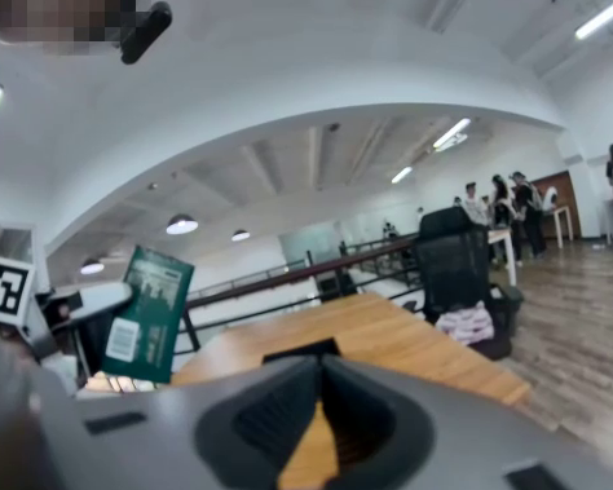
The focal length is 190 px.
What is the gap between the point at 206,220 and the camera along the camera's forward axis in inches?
277.28

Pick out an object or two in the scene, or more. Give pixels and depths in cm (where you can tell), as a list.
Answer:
- packet (145,313): 18.4 cm
- container (301,352)

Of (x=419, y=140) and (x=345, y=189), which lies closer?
(x=419, y=140)

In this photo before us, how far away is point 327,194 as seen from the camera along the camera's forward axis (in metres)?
7.04

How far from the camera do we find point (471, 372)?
0.905 feet

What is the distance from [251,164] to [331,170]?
262.5 centimetres

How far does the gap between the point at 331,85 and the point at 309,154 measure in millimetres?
3765

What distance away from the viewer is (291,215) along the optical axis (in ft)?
23.27

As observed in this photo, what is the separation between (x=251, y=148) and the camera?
13.293 feet

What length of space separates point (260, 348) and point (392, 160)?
6.79m

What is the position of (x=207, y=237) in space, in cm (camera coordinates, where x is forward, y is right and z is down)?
(704.6, -375.4, -33.4)

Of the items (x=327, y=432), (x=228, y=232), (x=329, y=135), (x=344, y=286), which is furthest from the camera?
(x=228, y=232)

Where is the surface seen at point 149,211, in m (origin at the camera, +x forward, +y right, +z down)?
(5.020, -4.694, -1.078)

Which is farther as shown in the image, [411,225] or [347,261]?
[411,225]

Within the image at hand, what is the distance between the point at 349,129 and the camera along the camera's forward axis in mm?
4105

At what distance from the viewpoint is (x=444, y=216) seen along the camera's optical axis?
1091 mm

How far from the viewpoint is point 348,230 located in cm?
700.5

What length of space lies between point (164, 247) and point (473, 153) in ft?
35.43
